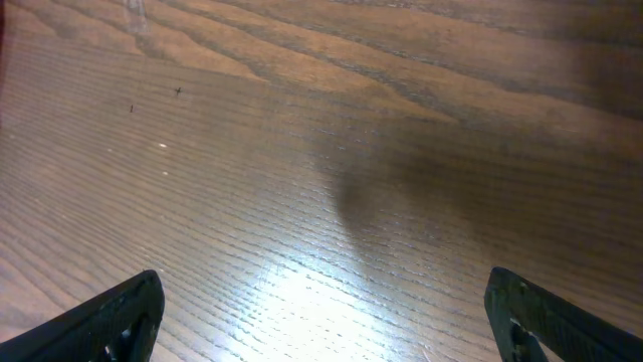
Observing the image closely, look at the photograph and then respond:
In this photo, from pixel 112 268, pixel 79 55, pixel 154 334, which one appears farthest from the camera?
pixel 79 55

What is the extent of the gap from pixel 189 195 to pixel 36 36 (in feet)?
0.639

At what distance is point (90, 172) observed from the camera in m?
0.220

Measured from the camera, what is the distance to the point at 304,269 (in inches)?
6.61

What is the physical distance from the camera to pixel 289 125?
0.586 feet

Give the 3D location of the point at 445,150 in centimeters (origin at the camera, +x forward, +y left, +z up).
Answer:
(15.3, -6.0, 1.4)

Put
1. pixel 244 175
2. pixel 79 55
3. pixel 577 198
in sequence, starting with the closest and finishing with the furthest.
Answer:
1. pixel 577 198
2. pixel 244 175
3. pixel 79 55

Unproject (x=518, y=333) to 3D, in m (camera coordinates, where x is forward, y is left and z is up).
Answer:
(0.082, -0.051, -0.039)

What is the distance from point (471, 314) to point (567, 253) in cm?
4.7

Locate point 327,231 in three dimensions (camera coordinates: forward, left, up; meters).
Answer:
(0.166, -0.004, -0.027)

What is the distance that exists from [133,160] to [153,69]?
61 mm

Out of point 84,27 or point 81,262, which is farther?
point 84,27

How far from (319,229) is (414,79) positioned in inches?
3.48

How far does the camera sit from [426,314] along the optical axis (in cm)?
14.8

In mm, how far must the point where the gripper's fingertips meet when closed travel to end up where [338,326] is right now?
76

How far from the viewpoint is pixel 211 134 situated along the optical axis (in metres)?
0.193

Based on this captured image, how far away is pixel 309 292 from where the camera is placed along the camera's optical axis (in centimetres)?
16.6

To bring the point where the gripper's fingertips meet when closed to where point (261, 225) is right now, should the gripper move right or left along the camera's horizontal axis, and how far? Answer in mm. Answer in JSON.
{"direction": "left", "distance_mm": 31}

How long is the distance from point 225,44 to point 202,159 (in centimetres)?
7.1

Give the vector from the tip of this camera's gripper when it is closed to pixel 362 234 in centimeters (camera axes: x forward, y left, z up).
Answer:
(6.6, -2.2, 0.8)

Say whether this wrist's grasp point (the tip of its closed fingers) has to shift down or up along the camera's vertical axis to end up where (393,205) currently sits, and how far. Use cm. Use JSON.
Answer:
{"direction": "up", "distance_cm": 2.2}

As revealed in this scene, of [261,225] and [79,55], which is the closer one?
[261,225]

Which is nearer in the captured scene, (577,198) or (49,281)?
(577,198)

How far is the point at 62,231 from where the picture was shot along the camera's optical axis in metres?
0.223

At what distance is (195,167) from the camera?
0.195m

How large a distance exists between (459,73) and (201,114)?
145 millimetres

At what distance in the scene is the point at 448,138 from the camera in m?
0.153
